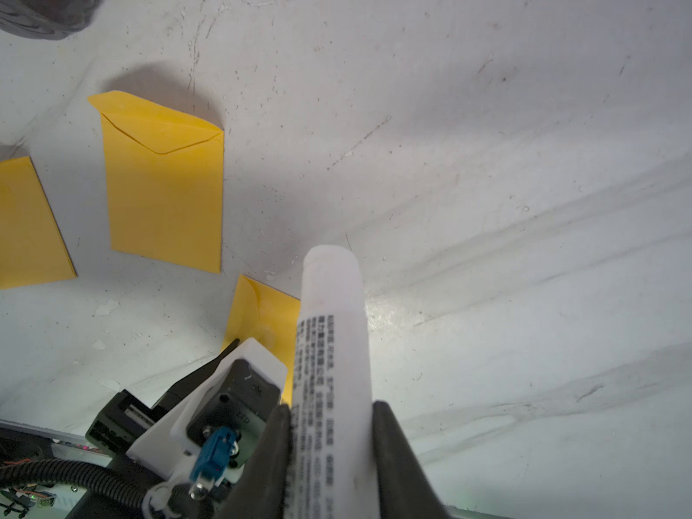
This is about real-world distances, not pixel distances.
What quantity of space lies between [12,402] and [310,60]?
516 millimetres

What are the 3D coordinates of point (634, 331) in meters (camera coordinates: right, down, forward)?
(0.200, 0.047, 0.217)

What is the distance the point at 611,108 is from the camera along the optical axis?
18.1cm

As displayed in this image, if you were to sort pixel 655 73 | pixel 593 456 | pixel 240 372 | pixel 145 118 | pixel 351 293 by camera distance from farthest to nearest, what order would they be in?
1. pixel 593 456
2. pixel 145 118
3. pixel 655 73
4. pixel 240 372
5. pixel 351 293

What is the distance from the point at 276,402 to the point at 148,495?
7.2cm

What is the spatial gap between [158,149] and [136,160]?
0.025 meters

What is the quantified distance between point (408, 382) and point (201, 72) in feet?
0.919

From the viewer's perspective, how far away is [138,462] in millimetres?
162

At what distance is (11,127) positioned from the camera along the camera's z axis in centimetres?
23.9

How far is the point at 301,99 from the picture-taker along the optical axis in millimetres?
202

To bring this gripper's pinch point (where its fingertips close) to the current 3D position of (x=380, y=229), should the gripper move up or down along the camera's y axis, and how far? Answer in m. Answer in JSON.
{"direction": "up", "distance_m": 0.070}

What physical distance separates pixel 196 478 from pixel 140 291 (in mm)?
211

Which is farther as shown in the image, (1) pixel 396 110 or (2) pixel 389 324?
(2) pixel 389 324

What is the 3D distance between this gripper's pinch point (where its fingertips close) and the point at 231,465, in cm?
7.5

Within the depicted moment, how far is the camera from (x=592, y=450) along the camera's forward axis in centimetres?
24.8

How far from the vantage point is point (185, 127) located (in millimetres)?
216

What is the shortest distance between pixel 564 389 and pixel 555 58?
216mm

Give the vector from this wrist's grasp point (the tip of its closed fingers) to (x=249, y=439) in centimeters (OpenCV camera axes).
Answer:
(-4.0, 2.9, 3.7)

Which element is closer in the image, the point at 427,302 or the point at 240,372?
the point at 240,372

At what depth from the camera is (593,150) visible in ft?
0.619

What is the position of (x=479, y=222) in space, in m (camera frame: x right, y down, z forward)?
(0.093, -0.024, 0.210)

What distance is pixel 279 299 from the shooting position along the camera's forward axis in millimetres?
249

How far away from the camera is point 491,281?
0.220m

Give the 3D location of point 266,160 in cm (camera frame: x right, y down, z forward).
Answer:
(-6.1, -7.0, 21.7)

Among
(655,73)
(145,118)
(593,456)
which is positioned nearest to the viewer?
(655,73)

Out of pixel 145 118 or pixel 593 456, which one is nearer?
pixel 145 118

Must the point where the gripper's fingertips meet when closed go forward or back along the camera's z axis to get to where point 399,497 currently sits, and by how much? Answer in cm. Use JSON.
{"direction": "back", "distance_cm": 3.8}
